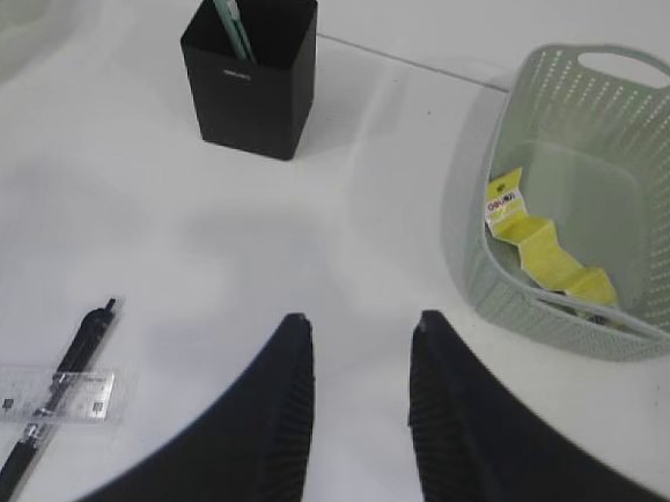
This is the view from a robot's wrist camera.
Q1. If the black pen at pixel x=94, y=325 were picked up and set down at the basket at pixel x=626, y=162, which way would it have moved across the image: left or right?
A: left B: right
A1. B

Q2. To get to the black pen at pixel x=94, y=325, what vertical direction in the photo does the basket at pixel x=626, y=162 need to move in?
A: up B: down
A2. B

